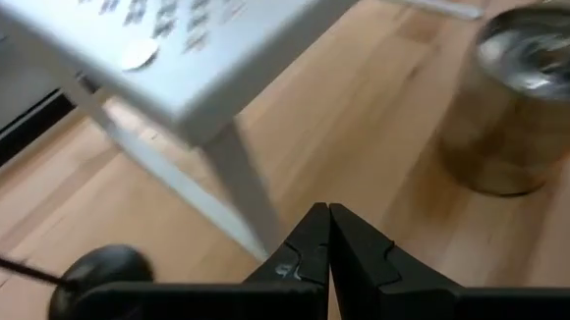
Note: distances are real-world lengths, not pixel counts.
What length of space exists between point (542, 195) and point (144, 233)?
285 millimetres

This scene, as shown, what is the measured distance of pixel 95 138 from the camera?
30.9cm

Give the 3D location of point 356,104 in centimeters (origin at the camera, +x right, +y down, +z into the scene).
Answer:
(6.3, -4.9, 27.9)

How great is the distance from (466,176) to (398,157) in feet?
0.161

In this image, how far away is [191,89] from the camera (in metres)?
0.083

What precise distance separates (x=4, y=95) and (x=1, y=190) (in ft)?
0.423

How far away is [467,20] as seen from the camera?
0.318 metres

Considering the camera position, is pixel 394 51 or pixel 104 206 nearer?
pixel 104 206

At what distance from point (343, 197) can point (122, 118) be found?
9.08 inches

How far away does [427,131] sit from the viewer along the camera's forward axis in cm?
25.1

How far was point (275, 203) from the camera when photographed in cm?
23.8

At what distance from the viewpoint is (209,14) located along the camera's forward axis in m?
0.101

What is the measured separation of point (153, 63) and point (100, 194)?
0.221 meters

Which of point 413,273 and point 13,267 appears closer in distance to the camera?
point 413,273

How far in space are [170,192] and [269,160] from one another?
8.4 centimetres

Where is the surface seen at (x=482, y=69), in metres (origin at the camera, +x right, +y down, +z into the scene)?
(0.103, -0.047, 0.161)

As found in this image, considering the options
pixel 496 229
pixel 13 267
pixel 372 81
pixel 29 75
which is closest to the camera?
pixel 13 267

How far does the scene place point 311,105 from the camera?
0.287m

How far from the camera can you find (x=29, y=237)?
0.259 meters

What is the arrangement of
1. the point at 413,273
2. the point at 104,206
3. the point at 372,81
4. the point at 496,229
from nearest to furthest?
1. the point at 413,273
2. the point at 496,229
3. the point at 104,206
4. the point at 372,81

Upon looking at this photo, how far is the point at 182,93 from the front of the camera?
0.272 ft

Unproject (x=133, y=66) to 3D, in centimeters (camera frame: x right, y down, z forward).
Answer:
(-4.3, -2.6, 9.1)

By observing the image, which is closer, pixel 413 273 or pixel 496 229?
pixel 413 273
